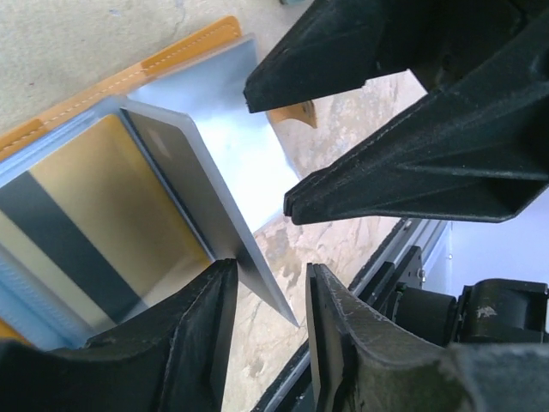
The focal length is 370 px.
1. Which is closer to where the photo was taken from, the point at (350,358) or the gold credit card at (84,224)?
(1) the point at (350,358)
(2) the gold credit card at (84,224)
(1)
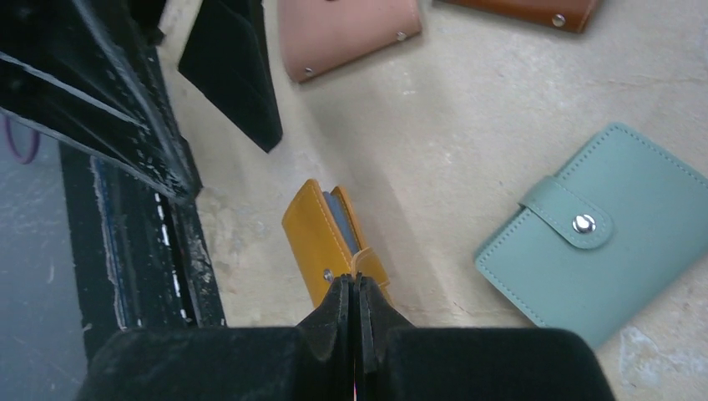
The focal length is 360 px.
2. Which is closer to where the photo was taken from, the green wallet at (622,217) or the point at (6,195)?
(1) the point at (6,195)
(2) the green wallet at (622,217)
(2)
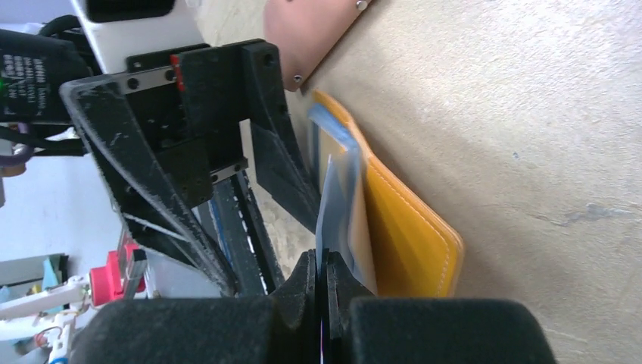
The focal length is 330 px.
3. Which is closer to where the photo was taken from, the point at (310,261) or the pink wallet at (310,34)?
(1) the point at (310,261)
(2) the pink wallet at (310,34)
(1)
